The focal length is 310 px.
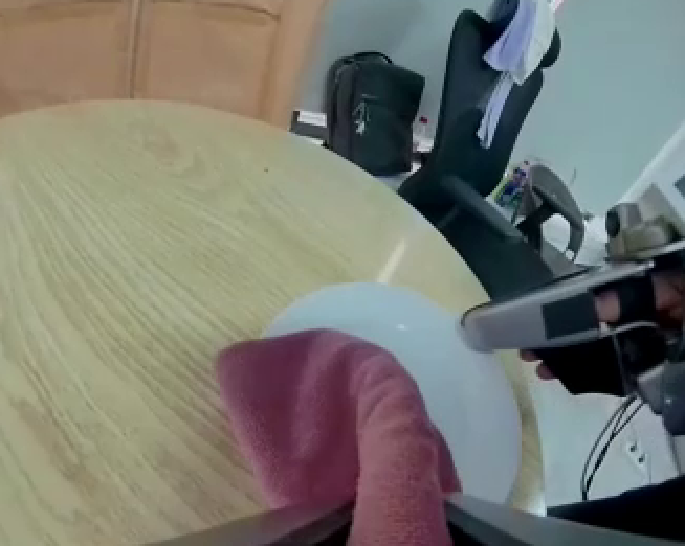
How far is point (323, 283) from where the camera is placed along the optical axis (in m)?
0.224

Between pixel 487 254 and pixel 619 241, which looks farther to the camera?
pixel 487 254

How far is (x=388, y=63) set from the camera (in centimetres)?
103.9

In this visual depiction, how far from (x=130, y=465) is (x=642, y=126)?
2.738 m

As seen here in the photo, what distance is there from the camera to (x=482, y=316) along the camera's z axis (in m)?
0.169

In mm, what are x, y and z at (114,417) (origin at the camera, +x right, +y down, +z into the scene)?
(-103, 58, 117)

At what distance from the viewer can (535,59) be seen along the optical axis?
787mm

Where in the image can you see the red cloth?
(344, 423)

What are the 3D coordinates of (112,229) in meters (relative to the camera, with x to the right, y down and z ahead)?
(-0.152, -0.034, 0.194)

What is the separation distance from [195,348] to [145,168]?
0.185m

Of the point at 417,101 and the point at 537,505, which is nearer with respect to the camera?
the point at 537,505

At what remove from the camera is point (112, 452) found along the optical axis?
0.346 feet

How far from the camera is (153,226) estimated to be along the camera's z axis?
208mm

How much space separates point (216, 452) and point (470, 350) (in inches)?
5.98

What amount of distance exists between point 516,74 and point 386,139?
47.8 cm

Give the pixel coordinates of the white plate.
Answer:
(487,406)

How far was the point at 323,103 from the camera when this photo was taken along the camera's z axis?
1.130 meters

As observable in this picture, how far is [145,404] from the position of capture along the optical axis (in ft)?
0.413

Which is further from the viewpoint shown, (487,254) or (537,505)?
(487,254)
